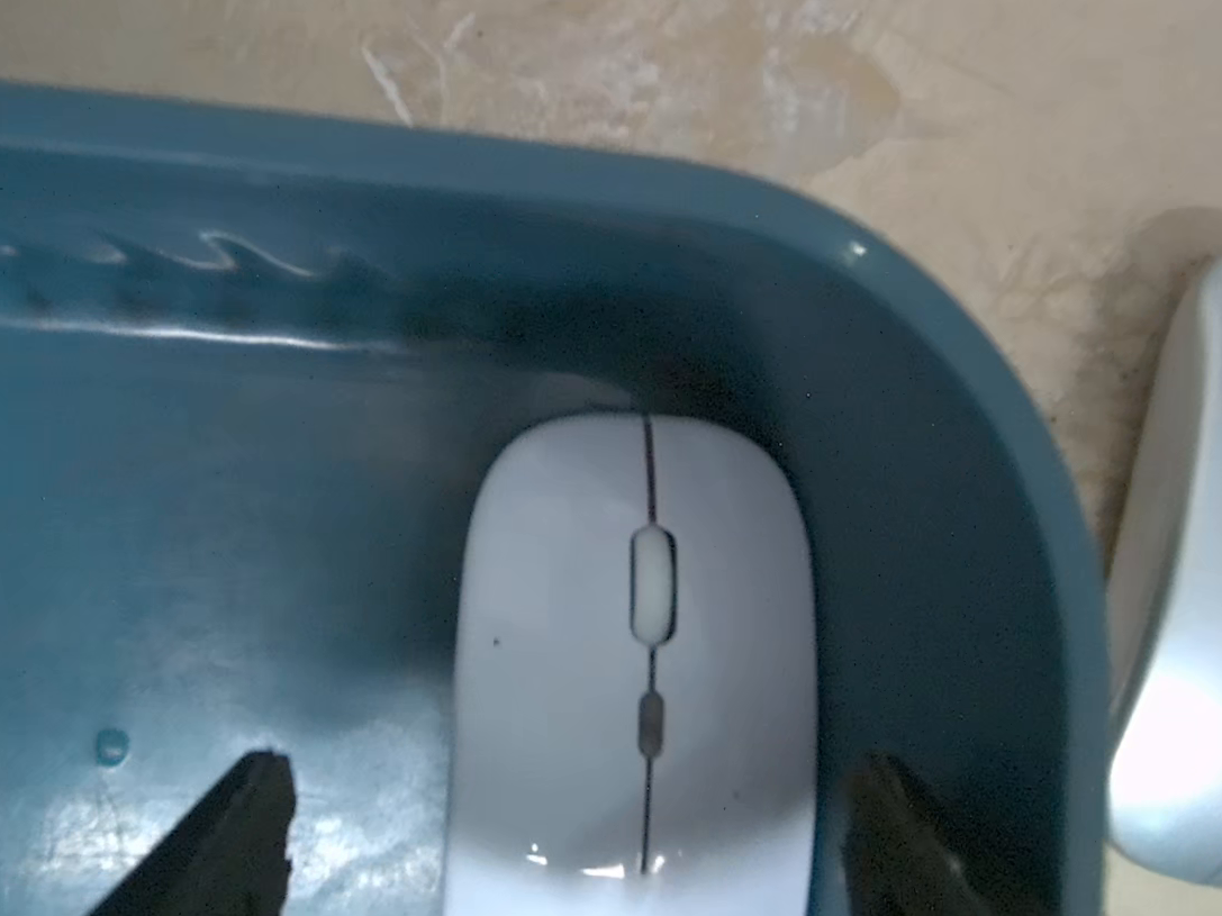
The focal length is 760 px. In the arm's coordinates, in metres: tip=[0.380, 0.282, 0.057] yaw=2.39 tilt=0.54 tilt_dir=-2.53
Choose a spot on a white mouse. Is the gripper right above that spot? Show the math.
White mouse: pixel (632, 776)
Going straight down, the gripper lands at: (564, 758)
Offset right in the picture ≈ 0.011 m
Offset up in the picture ≈ -0.002 m
Picture right, in the arm's axes = (cos(yaw), sin(yaw)) = (cos(2.39), sin(2.39)) = (-0.731, 0.683)
Picture up, in the arm's axes = (-sin(yaw), cos(yaw)) = (-0.683, -0.731)
Move = offset right · picture right + offset up · picture up = 0.011 · (-0.731, 0.683) + (-0.002) · (-0.683, -0.731) = (-0.007, 0.009) m
Target = tip + move = (0.380, 0.282) + (-0.007, 0.009) = (0.373, 0.291) m
Distance to move = √((-0.007)² + 0.009²) = 0.011 m
Lined up (within 0.02 m)? 0.011 < 0.02, so yes
